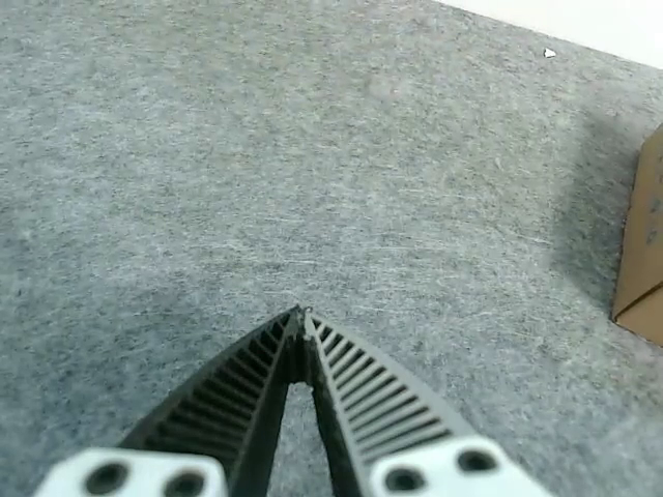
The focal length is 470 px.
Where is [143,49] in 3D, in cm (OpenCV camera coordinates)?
(-12.2, -12.9, 30.3)

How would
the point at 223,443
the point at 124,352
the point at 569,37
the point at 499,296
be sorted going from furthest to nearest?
the point at 569,37, the point at 499,296, the point at 124,352, the point at 223,443

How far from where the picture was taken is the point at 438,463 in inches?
2.95

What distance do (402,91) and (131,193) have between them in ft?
0.614

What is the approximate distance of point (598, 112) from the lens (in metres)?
0.339

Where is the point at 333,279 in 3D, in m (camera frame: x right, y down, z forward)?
(0.001, 0.015, 0.222)

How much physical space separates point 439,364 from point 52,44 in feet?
0.982

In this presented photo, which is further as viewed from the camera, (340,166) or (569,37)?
(569,37)

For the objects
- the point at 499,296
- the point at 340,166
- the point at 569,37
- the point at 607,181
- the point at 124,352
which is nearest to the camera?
the point at 124,352

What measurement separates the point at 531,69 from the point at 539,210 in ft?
0.488

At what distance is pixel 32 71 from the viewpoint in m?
0.275

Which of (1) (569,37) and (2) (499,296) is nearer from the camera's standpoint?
(2) (499,296)

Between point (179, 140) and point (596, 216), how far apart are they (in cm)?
24.2

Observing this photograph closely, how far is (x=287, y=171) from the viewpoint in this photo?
10.17 inches

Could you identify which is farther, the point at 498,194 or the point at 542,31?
the point at 542,31

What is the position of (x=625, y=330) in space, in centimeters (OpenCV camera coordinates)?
(14.3, 4.0, 22.9)

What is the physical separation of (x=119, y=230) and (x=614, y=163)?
0.301 metres

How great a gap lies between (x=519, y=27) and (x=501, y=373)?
31.8cm

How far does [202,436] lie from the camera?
0.085m

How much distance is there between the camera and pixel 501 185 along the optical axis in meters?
0.277

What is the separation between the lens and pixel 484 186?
275 mm

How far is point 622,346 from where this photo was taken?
0.733ft

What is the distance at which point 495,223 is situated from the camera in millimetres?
259
